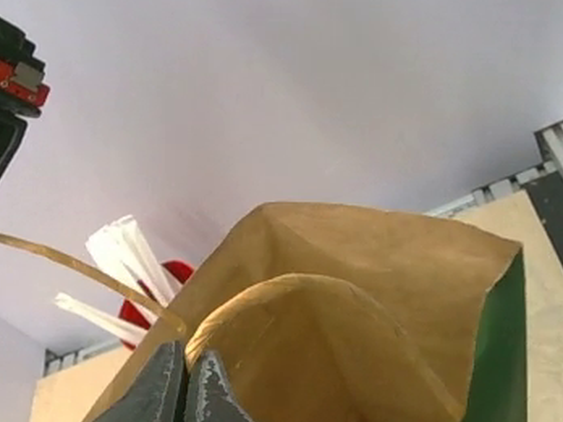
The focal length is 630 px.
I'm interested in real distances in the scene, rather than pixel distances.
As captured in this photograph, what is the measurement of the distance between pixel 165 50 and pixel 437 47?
0.259 meters

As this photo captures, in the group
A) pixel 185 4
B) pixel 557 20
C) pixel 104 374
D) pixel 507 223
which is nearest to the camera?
pixel 185 4

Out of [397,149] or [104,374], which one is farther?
[104,374]

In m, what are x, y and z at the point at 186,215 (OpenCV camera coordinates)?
(-0.115, 0.007, 0.759)

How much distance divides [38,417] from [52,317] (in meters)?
0.143

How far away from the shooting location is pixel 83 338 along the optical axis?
922mm

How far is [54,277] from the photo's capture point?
825 mm

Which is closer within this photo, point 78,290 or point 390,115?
point 390,115

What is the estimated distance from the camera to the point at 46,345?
0.933m

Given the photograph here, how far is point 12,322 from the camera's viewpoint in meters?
0.888

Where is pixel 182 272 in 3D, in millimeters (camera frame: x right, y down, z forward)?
(-104, 65, 651)

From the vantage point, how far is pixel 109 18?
57.1 centimetres

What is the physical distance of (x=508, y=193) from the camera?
0.718 m

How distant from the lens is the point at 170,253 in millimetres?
802

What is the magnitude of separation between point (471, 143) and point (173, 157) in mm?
326

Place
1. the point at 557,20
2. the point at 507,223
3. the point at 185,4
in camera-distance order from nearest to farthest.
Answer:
the point at 185,4 < the point at 557,20 < the point at 507,223

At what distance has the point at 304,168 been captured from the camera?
721 millimetres

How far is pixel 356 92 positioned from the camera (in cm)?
65.6

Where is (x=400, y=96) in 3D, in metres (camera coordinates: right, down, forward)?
(0.119, -0.115, 0.664)

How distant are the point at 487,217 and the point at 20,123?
572 mm

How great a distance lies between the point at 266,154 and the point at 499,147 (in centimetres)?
25.9

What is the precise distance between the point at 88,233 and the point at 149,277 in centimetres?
16.9
